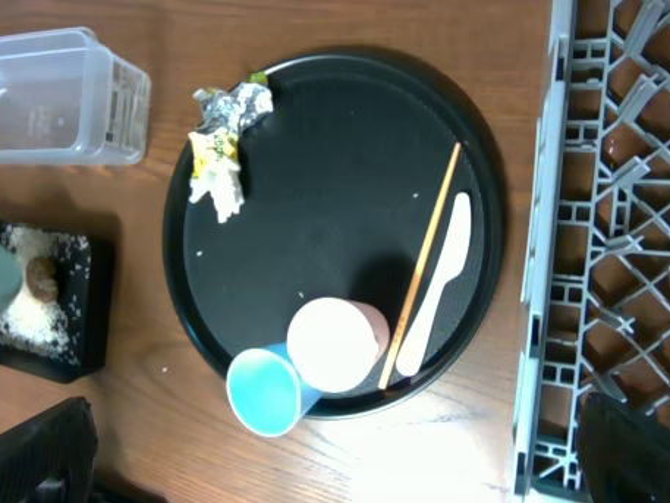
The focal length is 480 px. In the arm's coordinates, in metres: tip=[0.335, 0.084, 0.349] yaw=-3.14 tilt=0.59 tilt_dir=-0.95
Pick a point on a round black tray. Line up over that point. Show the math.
Round black tray: at (345, 154)
Going straight down, the gripper lands at: (480, 317)
Gap right in the image ≈ -0.130 m
Gap up in the image ≈ 0.156 m
Image right, in the arm's axes = (cos(yaw), sin(yaw)) = (cos(-3.14), sin(-3.14)) = (-1.000, -0.002)
Image up, in the arm's axes = (-sin(yaw), cos(yaw)) = (0.002, -1.000)
Move = gap right · image right + gap up · image up = -0.130 · (-1.000, -0.002) + 0.156 · (0.002, -1.000) = (0.130, -0.156) m
New position = tip + move = (0.335, 0.084) + (0.130, -0.156) = (0.465, -0.072) m
Length of the move = √(0.130² + (-0.156)²) = 0.203 m
Already lined up (within 0.02 m)? 0.203 ≥ 0.02, so no
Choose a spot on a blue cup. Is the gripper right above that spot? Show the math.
Blue cup: at (273, 398)
Going straight down, the gripper lands at: (480, 317)
Gap right in the image ≈ -0.173 m
Gap up in the image ≈ -0.075 m
Image right, in the arm's axes = (cos(yaw), sin(yaw)) = (cos(-3.14), sin(-3.14)) = (-1.000, -0.002)
Image up, in the arm's axes = (-sin(yaw), cos(yaw)) = (0.002, -1.000)
Move = gap right · image right + gap up · image up = -0.173 · (-1.000, -0.002) + (-0.075) · (0.002, -1.000) = (0.173, 0.075) m
New position = tip + move = (0.335, 0.084) + (0.173, 0.075) = (0.508, 0.159) m
Length of the move = √(0.173² + 0.075²) = 0.189 m
Lined up (within 0.02 m)? 0.189 ≥ 0.02, so no
